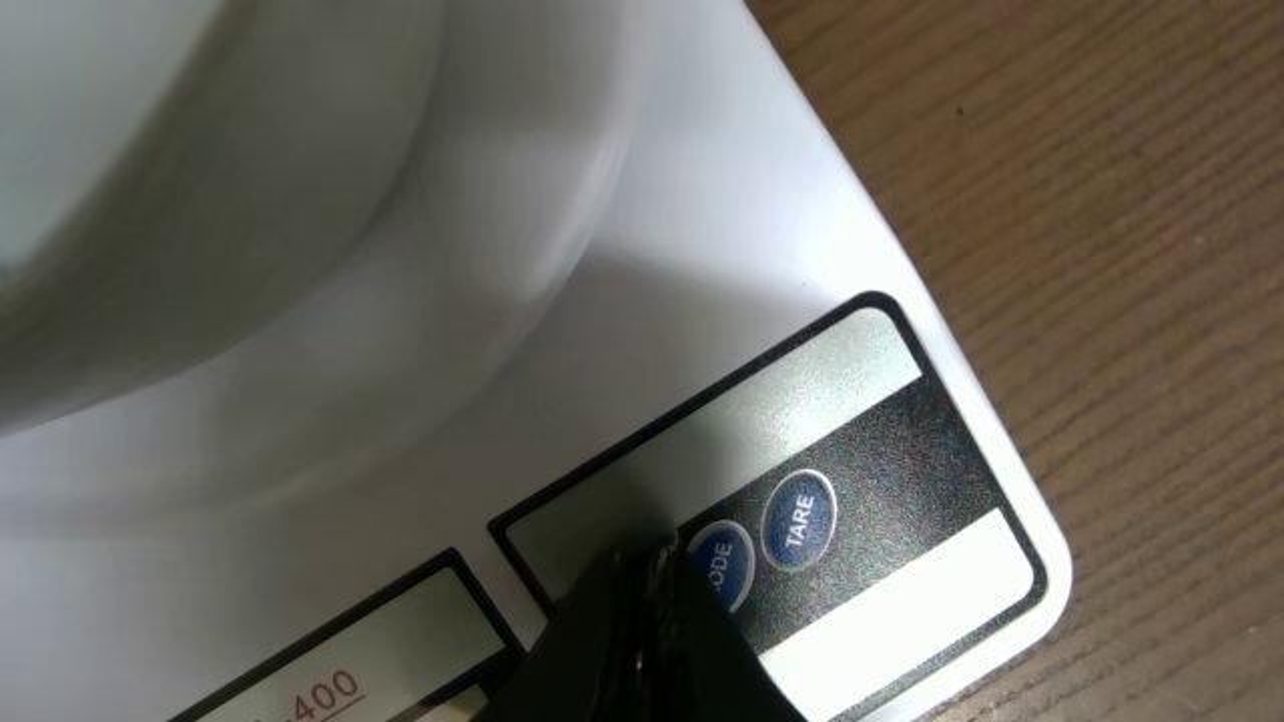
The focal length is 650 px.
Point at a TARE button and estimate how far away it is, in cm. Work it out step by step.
Position in the image: (799, 518)
Opposite edges: (799, 474), (799, 570)
Span in pixels = 570 - 474 = 96 px
Real span ≈ 1.5 cm
Depth = focal length × real span / span in pixels = 650 × 1.5 / 96 = 10.2 cm
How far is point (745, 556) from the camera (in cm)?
9.7
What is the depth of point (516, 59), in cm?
9.0
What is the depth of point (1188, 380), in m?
0.12
